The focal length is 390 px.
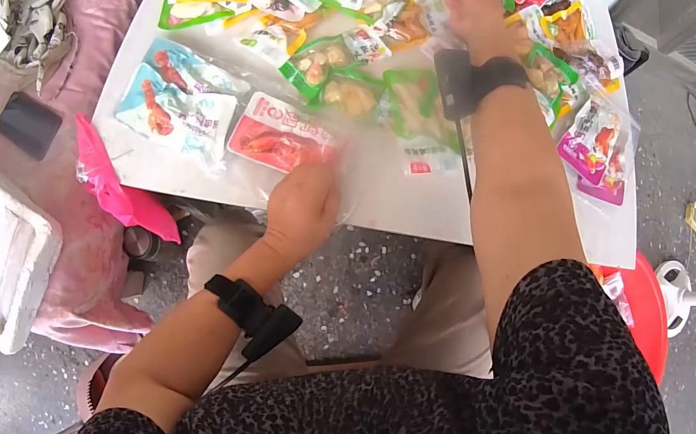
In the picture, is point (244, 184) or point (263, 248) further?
point (244, 184)

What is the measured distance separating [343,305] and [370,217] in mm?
491

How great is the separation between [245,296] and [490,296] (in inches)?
8.75

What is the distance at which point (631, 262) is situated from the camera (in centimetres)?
46.7

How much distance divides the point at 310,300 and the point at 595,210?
628 mm

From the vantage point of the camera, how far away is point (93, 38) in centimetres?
48.4

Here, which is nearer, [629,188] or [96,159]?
[96,159]

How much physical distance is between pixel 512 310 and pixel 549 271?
0.035m

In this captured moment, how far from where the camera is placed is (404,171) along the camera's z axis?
434 mm

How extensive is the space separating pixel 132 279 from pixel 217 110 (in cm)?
55.2

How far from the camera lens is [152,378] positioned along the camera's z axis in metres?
0.280

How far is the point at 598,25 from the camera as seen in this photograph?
53.0 cm

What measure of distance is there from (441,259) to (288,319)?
25.9 cm

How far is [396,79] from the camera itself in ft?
1.493

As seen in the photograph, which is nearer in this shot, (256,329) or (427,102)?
(256,329)

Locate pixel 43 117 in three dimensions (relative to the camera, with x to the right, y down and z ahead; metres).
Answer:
(-0.470, -0.151, 0.451)

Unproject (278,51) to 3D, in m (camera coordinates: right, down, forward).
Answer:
(-0.086, -0.206, 0.447)

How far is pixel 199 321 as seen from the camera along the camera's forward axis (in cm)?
31.3

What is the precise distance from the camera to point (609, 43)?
51.5 centimetres

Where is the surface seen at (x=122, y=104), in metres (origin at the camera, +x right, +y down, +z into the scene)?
(-0.293, -0.145, 0.430)

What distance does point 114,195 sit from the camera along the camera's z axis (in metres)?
0.414
